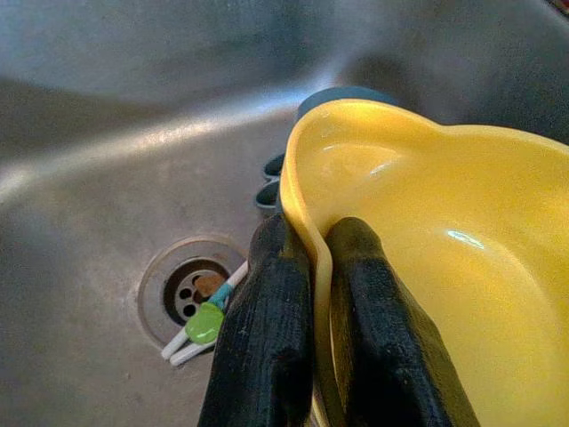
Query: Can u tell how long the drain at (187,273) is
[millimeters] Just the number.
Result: 79
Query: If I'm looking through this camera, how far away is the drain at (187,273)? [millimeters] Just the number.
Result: 267
